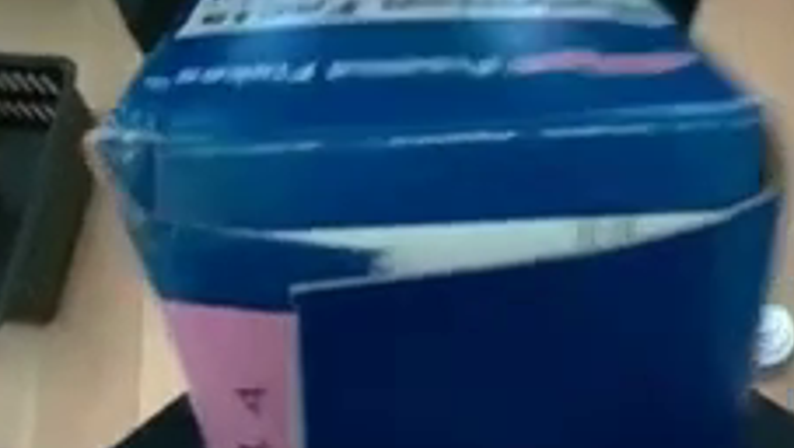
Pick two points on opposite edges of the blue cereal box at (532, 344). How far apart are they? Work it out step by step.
Real span ≈ 3.3 cm
Edges: (176, 344), (750, 344)
Apparent span = 750 − 176 = 574 px
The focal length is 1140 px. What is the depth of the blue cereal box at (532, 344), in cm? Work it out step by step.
Depth = focal length × real span ÷ apparent span = 1140 × 3.3 ÷ 574 = 6.6 cm
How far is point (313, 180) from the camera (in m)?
0.061
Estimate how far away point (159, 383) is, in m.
0.448
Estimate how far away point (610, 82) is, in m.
0.064
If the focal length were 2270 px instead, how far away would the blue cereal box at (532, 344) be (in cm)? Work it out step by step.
Depth = focal length × real span ÷ apparent span = 2270 × 3.3 ÷ 574 = 13.1 cm
